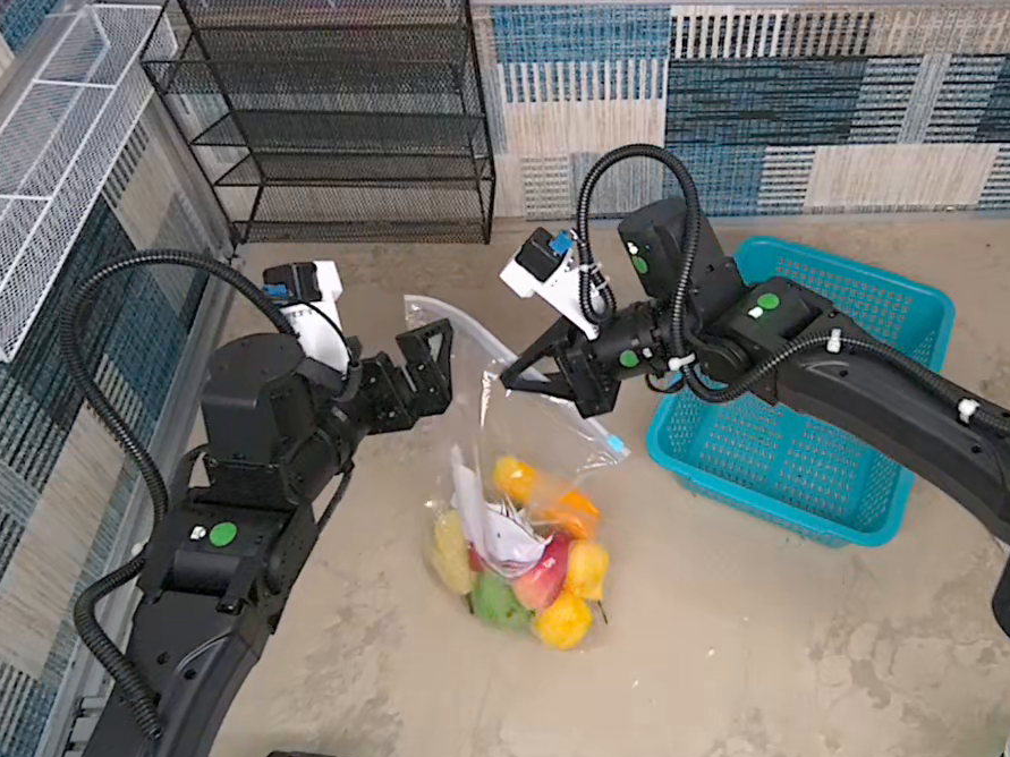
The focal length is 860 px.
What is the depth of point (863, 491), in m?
0.971
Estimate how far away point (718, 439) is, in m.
1.014
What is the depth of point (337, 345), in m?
0.732
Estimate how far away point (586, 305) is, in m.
0.676
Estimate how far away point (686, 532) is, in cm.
94.1
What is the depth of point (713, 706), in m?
0.830
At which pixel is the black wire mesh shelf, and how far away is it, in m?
(294, 102), 1.103 m
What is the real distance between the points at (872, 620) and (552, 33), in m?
0.747
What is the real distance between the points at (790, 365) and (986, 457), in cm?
13.2
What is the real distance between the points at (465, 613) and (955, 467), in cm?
52.8
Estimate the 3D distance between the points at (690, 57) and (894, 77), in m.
0.266
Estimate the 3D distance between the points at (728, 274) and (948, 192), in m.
0.731
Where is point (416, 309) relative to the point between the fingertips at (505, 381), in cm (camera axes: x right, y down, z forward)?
-8.8, -6.2, 5.0
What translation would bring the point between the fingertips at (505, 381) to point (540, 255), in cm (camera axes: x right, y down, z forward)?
3.7, -10.5, -8.0
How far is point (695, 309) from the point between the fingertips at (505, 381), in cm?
20.2
